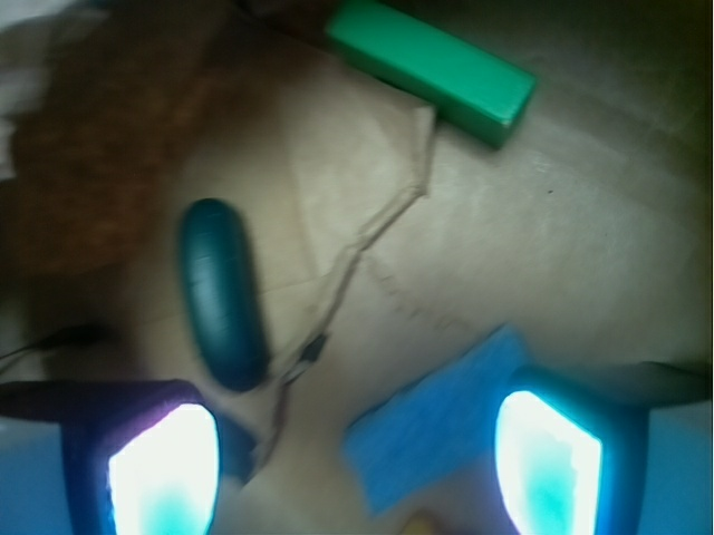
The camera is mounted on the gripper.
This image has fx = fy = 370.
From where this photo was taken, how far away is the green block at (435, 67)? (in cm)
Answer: Roughly 10 centimeters.
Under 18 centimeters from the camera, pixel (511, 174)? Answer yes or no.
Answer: Yes.
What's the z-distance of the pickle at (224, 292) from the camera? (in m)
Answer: The camera is 0.13 meters from the pickle at (224, 292).
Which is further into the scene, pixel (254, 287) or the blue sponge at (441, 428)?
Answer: That's pixel (254, 287).
